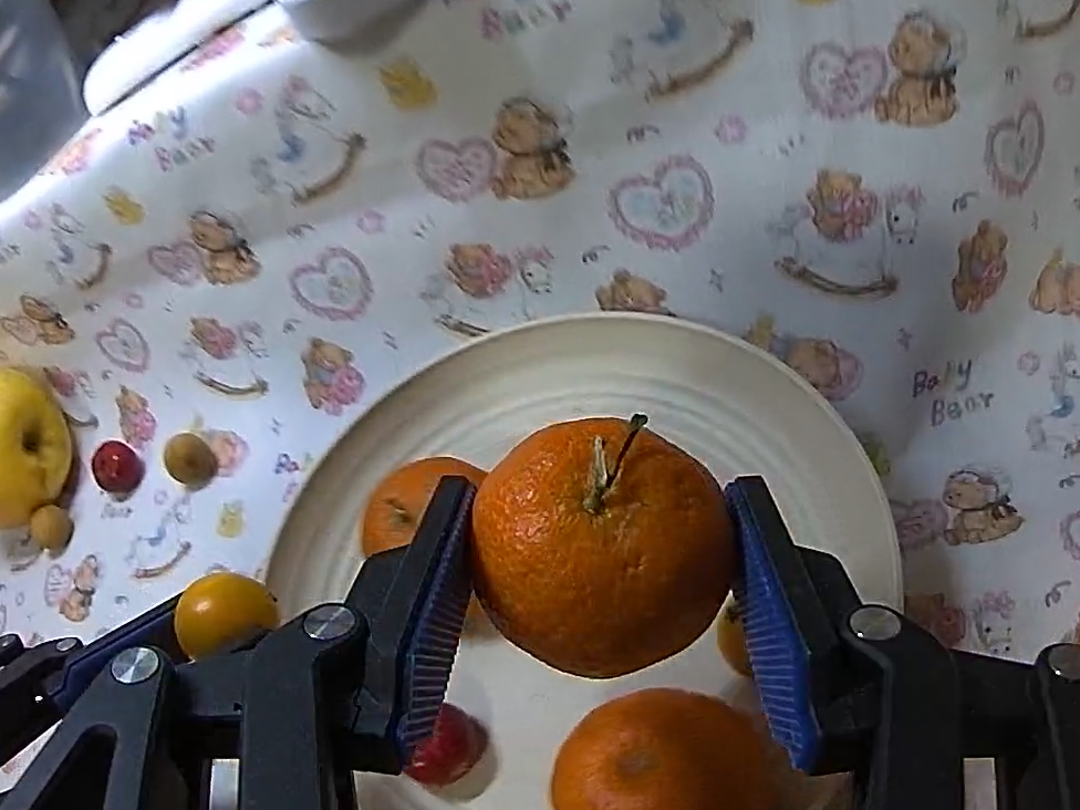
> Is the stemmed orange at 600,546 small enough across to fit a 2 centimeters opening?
No
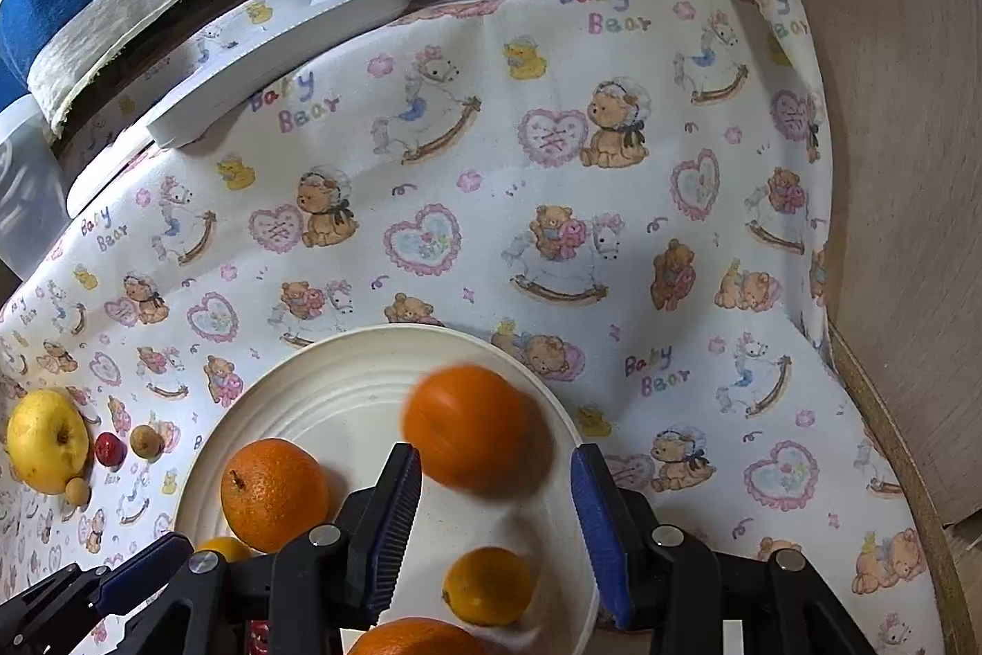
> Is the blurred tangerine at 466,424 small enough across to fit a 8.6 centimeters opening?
Yes
